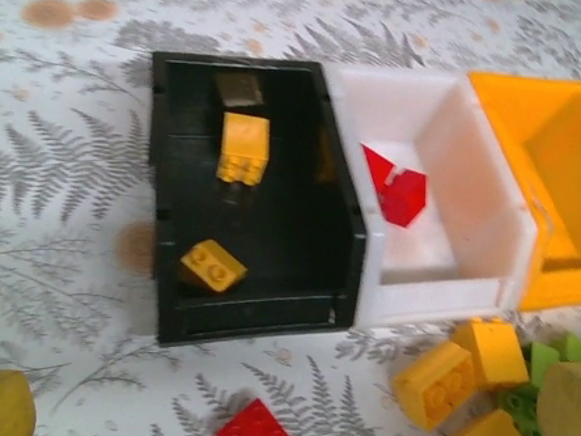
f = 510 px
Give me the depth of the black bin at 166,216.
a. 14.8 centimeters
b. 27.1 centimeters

b. 27.1 centimeters

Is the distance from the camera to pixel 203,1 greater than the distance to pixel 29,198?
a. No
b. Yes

b. Yes

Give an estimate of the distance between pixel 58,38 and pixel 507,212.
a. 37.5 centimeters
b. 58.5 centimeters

a. 37.5 centimeters

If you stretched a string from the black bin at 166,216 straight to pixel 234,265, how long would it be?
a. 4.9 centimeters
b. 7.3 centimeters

b. 7.3 centimeters

